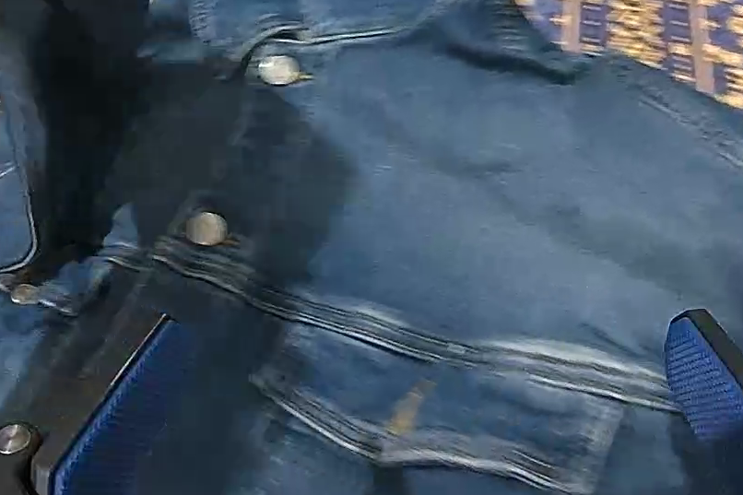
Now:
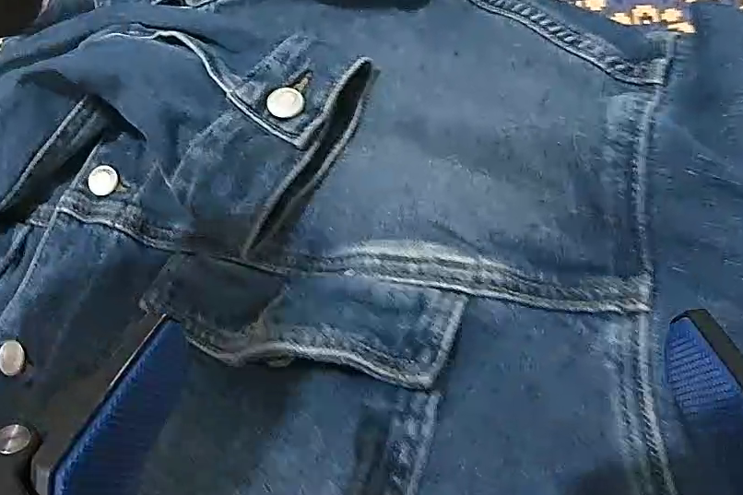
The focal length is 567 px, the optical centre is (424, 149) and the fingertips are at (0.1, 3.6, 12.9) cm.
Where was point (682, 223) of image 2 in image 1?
out of view
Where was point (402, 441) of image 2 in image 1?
out of view
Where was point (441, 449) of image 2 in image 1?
out of view
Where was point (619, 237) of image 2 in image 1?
out of view
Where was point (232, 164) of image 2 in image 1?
[361, 232]
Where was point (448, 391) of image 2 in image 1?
out of view
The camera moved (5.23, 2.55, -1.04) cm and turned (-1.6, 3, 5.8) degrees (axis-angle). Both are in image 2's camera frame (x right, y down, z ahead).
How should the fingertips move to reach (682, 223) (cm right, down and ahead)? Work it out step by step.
Same point in image 1: out of view, so can't triangulate
Estimated depth ≈ 16.4 cm
Right of the camera ≈ 8.1 cm
Down from the camera ≈ 2.3 cm
Offset = (right, down, depth) - fingertips = (8.1, 2.3, 16.4) - (0.1, 3.6, 12.9) = (8.0, -1.3, 3.5) cm
If I closed now, would that point be between the fingertips? no
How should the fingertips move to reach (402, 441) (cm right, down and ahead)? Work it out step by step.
Same point in image 1: out of view, so can't triangulate
Estimated depth ≈ 16.5 cm
Right of the camera ≈ -0.7 cm
Down from the camera ≈ 9.4 cm
Offset = (right, down, depth) - fingertips = (-0.7, 9.4, 16.5) - (0.1, 3.6, 12.9) = (-0.8, 5.8, 3.6) cm
If I closed now, would that point be between the fingertips? no
